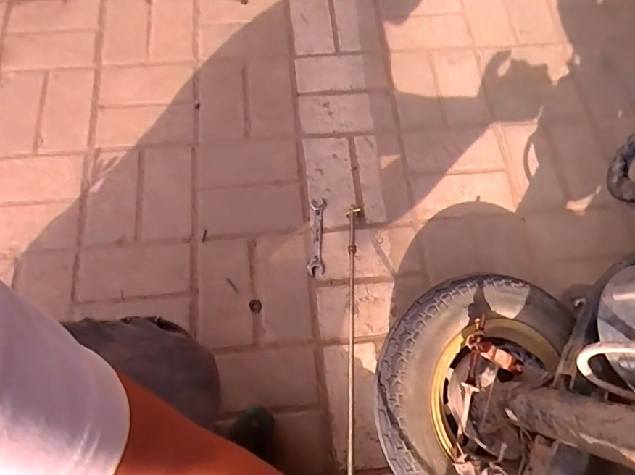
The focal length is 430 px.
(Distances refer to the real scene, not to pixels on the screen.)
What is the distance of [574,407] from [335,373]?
13.02 inches

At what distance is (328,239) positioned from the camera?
729mm

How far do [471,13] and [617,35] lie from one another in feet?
0.998

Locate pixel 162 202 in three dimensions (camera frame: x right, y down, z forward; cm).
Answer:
(-26.7, -6.1, 73.5)

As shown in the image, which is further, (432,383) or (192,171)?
(192,171)

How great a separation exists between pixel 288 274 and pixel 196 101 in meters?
0.346

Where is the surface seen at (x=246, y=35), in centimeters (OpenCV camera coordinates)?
(-12.5, -36.0, 75.6)

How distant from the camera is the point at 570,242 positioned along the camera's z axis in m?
0.746

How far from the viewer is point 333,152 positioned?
76.4cm

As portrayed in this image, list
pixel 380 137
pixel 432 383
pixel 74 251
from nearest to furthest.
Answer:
pixel 432 383 < pixel 74 251 < pixel 380 137

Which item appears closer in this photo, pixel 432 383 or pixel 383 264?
pixel 432 383

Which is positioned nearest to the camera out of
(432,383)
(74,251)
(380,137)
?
(432,383)

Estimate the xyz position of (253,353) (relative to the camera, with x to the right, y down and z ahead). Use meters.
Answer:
(-0.101, 0.183, 0.670)

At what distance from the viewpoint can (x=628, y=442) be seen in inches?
14.60

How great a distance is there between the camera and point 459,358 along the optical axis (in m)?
0.587

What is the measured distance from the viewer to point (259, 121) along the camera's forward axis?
760 mm

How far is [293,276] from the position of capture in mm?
705

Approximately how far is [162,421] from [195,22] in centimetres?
72.1

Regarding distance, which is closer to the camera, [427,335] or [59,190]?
[427,335]

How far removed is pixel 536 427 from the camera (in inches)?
18.79

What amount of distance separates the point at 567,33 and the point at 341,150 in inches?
21.32

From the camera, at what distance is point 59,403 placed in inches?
6.95

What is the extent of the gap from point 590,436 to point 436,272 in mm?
349
